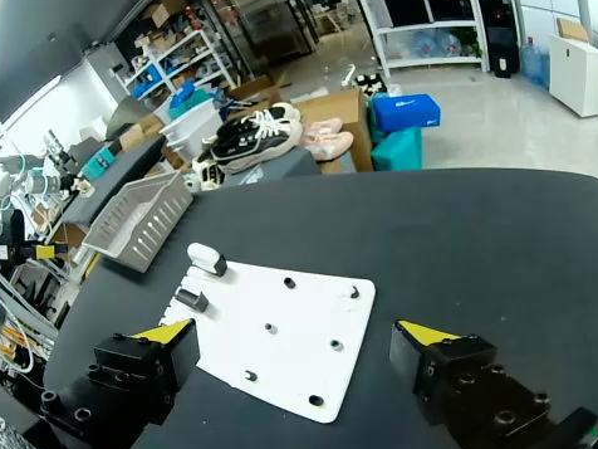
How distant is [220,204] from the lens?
52.9 centimetres

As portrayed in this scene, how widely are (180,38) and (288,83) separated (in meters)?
1.727

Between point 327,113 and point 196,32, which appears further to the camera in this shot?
point 196,32

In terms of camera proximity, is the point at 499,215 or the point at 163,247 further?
the point at 163,247

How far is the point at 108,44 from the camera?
3275 mm

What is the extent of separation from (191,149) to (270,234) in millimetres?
1568

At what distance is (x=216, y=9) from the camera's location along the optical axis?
7.920 ft

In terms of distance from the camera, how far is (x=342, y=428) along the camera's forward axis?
19.2cm

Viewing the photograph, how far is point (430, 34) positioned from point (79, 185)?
3468 millimetres

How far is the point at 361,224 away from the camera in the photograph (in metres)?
0.349

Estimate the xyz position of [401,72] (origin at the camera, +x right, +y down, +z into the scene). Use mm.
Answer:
(1183, -1754, 2533)

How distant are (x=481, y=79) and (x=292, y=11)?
360.2 centimetres

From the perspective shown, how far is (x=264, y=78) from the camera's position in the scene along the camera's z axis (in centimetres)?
253.2

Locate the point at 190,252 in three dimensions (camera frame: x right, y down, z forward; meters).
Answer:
(-0.161, 0.041, 0.368)

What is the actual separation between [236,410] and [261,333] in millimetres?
98

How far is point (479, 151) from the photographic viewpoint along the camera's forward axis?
1344 millimetres

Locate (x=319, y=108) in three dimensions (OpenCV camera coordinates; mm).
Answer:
(105, -579, 1238)

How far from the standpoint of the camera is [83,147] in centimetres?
320.7

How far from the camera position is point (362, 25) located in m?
4.242

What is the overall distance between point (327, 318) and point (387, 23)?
3028 mm

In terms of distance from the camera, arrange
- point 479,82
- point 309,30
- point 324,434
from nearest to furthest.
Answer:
point 324,434
point 479,82
point 309,30

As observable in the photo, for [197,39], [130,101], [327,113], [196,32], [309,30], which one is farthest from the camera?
[309,30]

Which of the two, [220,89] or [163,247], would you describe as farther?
[220,89]
